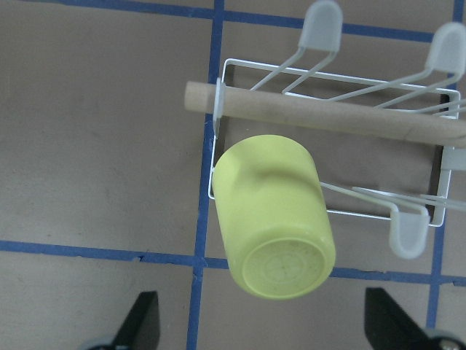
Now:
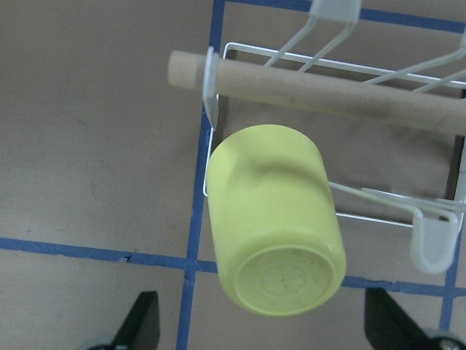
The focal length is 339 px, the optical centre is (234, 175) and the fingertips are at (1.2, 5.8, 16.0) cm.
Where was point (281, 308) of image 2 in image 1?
[282, 292]
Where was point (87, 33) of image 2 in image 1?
[97, 52]
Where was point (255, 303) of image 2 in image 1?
[260, 288]
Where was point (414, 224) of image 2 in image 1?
[392, 218]
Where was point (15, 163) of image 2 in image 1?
[35, 174]
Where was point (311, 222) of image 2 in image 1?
[305, 218]
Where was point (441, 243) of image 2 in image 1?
[414, 233]
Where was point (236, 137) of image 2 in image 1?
[238, 147]
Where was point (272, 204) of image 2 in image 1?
[272, 204]
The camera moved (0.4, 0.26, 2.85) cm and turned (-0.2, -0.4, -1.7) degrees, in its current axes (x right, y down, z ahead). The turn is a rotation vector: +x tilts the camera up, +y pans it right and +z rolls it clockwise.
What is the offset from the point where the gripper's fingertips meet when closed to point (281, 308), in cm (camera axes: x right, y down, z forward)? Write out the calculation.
Match in image 1: (282, 292)
Lens distortion: small
With the camera's turn undone = (282, 292) rotated by (0.2, 0.4, 1.7) degrees = (281, 292)
Shift in y = 292 − 308 = -16 px
Pixels from centre = 292 − 175 = 117 px
Depth = (focal length × move down − pixels from centre × move ahead) / shift = (339 × 0.26 − 117 × 2.85) / (-16) = (88.14 − 333.45) / (-16) = -245.31 / (-16) = 15.3 cm
Right of the camera = (x − centre x) × depth / focal length = (281 − 234) × 15.3 / 339 = 2.1 cm
Down from the camera = (y − centre y) × depth / focal length = (308 − 175) × 15.3 / 339 = 6.0 cm
From the fingertips = (right, down, depth) − fingertips = (2.1, 6.0, 15.3) − (1.2, 5.8, 16.0) = (0.9, 0.2, -0.7) cm
Would closing now pinch that exact spot? yes
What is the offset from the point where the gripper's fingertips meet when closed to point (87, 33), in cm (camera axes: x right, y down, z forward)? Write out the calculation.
Match in image 1: (97, 52)
Lens distortion: small, but there's too little parallax to triangulate reliably
Depth by eye ≈ 29.2 cm
Right of the camera = (x − centre x) × depth / focal length = (87 − 234) × 29.2 / 339 = -12.7 cm
Down from the camera = (y − centre y) × depth / focal length = (33 − 175) × 29.2 / 339 = -12.2 cm
From the fingertips = (right, down, depth) − fingertips = (-12.7, -12.2, 29.2) − (1.2, 5.8, 16.0) = (-13.9, -18.0, 13.2) cm
Would closing now pinch that exact spot? no
